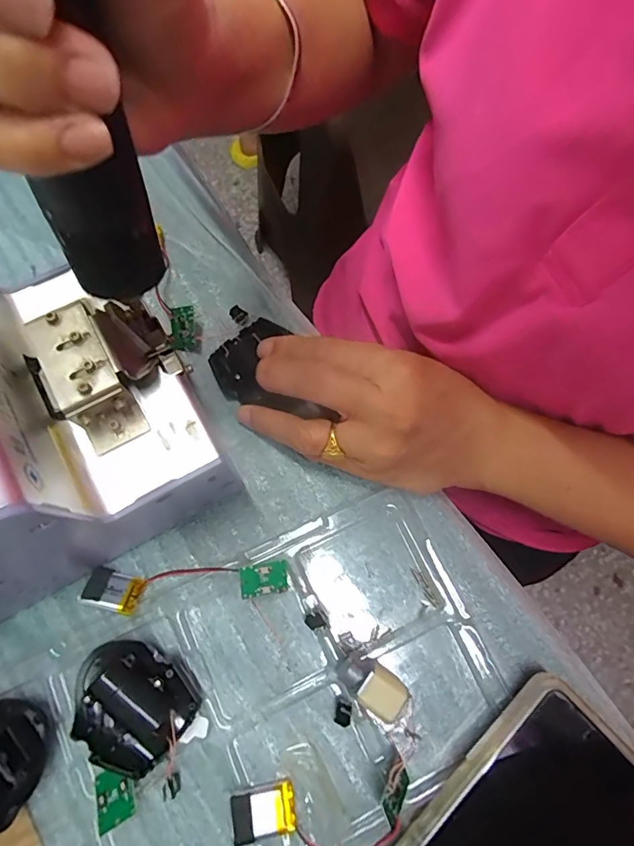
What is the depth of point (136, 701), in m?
0.222
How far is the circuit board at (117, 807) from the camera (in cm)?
22.5
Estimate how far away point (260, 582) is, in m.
0.256
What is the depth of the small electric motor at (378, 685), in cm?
24.4
